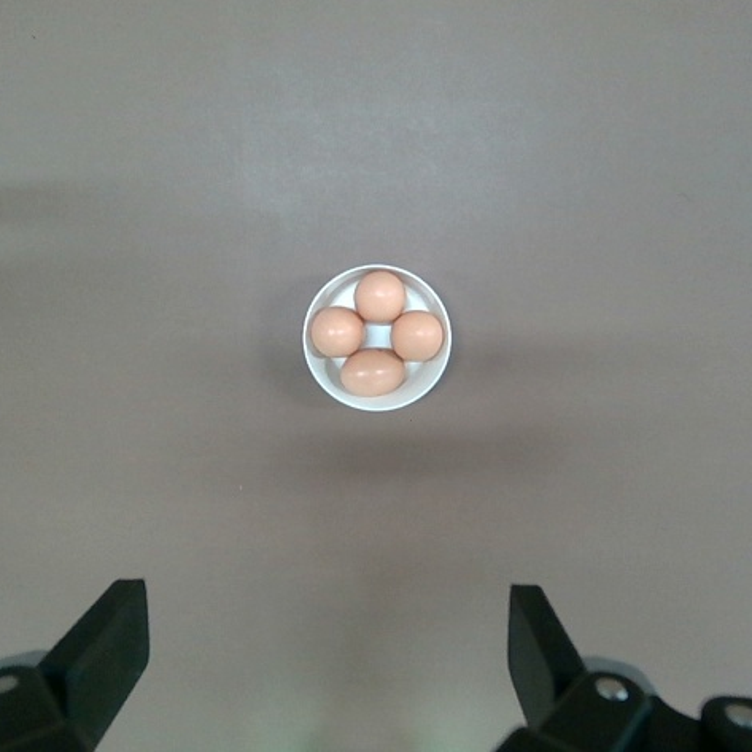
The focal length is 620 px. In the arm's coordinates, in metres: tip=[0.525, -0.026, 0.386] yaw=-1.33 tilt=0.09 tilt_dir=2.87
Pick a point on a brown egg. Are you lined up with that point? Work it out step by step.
Brown egg: at (372, 374)
Going straight down, the gripper lands at: (374, 365)
Offset right in the picture ~ -0.002 m
Offset up in the picture ~ -0.008 m
Picture right, in the arm's axes = (cos(yaw), sin(yaw)) = (cos(-1.33), sin(-1.33)) = (0.238, -0.971)
Picture up, in the arm's axes = (-sin(yaw), cos(yaw)) = (0.971, 0.238)
Move = offset right * picture right + offset up * picture up = -0.002 * (0.238, -0.971) + (-0.008) * (0.971, 0.238) = (-0.008, 0.000) m
Goal = tip + move = (0.525, -0.026) + (-0.008, 0.000) = (0.517, -0.026) m
Length of the move = sqrt((-0.008)**2 + 0.000**2) = 0.008 m
Lined up (within 0.02 m)? 0.008 < 0.02, so yes
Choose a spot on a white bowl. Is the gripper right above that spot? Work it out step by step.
White bowl: at (336, 294)
Going straight down, the gripper lands at: (374, 365)
Offset right in the picture ~ -0.034 m
Offset up in the picture ~ 0.056 m
Picture right, in the arm's axes = (cos(yaw), sin(yaw)) = (cos(-1.33), sin(-1.33)) = (0.238, -0.971)
Picture up, in the arm's axes = (-sin(yaw), cos(yaw)) = (0.971, 0.238)
Move = offset right * picture right + offset up * picture up = -0.034 * (0.238, -0.971) + 0.056 * (0.971, 0.238) = (0.046, 0.046) m
Goal = tip + move = (0.525, -0.026) + (0.046, 0.046) = (0.571, 0.020) m
Length of the move = sqrt(0.046**2 + 0.046**2) = 0.065 m
Lined up (within 0.02 m)? 0.065 >= 0.02, so no
